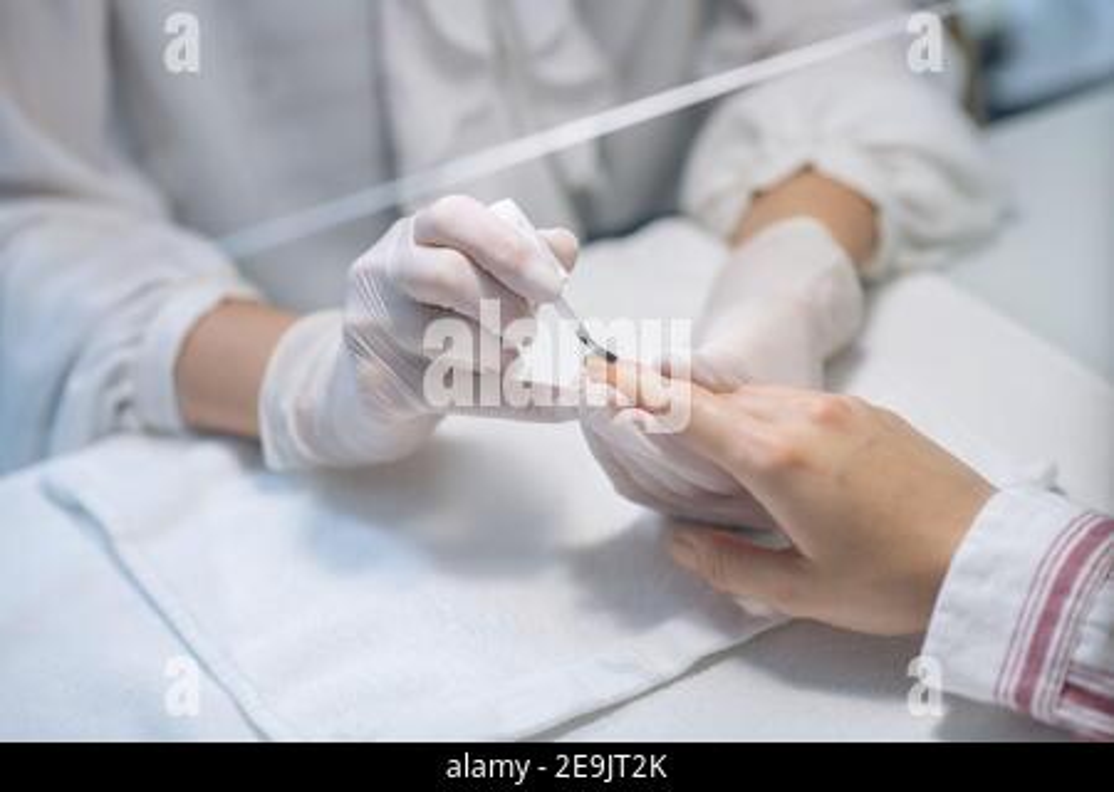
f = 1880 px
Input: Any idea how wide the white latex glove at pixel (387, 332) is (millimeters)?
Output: My estimate is 105 mm.
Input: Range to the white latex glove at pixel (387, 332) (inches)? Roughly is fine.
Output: About 33 in from the camera.
